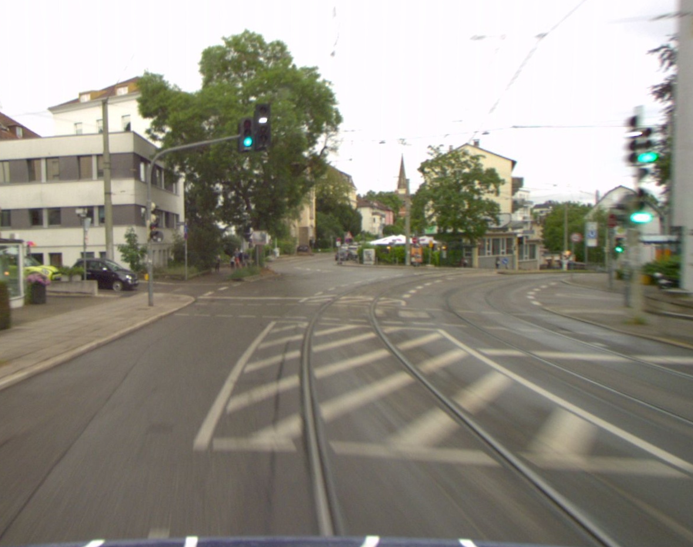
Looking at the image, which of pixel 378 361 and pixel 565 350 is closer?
pixel 378 361

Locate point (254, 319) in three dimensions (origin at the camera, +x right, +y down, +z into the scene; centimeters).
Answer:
(-245, 119, 1374)

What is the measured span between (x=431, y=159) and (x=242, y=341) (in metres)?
60.8

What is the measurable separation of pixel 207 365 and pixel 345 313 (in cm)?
738

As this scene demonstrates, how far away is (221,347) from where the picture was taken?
944cm

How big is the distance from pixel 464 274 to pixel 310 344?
1180 inches

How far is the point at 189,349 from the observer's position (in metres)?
9.74

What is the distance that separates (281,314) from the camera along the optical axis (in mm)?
15091

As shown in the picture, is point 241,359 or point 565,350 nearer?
point 241,359

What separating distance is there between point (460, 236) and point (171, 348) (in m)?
68.9

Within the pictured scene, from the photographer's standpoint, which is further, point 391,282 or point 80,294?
point 391,282

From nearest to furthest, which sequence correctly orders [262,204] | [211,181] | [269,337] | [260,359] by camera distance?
[260,359], [269,337], [211,181], [262,204]

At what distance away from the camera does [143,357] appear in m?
8.92

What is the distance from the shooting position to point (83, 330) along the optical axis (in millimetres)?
11225

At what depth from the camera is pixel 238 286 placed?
1040 inches

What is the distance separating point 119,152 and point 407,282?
1963 cm

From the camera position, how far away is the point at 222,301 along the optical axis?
1929cm

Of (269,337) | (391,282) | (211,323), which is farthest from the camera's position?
(391,282)

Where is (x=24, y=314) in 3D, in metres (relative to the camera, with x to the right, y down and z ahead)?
(-9.83, 1.28, 14.54)

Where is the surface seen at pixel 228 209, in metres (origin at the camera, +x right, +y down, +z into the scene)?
(-8.38, -4.47, 36.77)

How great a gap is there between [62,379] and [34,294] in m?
12.3

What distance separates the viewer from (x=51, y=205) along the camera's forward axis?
32.3m

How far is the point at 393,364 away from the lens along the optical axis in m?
8.70
